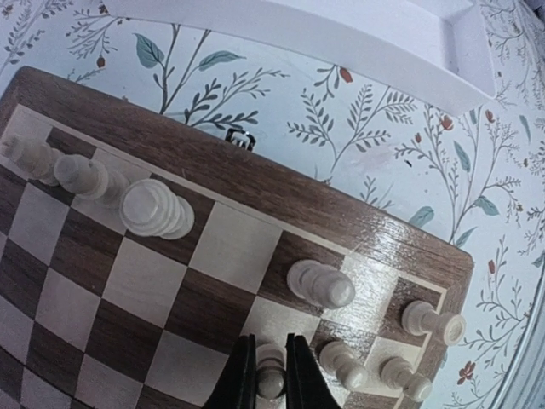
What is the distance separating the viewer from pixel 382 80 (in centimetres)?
16.5

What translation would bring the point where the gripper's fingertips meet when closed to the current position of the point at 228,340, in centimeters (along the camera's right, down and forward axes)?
(-1.8, 0.7, 1.8)

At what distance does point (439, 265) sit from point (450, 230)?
44 millimetres

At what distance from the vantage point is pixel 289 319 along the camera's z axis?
0.117 meters

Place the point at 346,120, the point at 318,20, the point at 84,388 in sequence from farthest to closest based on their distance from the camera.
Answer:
the point at 346,120 > the point at 318,20 > the point at 84,388

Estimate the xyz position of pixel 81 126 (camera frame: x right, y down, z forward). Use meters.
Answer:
(-0.089, -0.035, 0.115)

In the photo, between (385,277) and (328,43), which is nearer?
(385,277)

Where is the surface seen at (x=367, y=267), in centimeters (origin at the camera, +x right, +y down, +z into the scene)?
(4.4, 3.0, 12.5)

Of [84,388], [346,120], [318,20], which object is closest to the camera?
[84,388]

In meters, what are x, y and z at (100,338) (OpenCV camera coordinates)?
(-0.075, 0.061, 0.103)

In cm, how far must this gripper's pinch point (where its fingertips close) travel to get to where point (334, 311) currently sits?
3.8

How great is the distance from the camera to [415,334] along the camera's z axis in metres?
0.116

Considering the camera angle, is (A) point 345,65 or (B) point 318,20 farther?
(A) point 345,65

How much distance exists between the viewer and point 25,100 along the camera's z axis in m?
0.111

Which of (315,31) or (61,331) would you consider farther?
(315,31)

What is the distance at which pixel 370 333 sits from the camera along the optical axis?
121 millimetres

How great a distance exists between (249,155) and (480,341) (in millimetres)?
205

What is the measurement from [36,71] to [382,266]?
0.686 ft

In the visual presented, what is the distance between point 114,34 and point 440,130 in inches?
8.85

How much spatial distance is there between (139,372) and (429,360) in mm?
144

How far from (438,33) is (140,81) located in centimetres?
22.6

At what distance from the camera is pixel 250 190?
0.122m

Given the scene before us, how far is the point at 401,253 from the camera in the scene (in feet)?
0.420

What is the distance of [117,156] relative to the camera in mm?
116

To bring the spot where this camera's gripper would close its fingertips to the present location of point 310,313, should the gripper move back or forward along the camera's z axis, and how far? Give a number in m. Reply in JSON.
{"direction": "forward", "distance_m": 0.025}

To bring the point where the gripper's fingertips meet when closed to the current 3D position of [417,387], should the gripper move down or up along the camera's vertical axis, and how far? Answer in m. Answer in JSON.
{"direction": "down", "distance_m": 0.027}

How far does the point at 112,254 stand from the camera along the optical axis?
4.32 inches
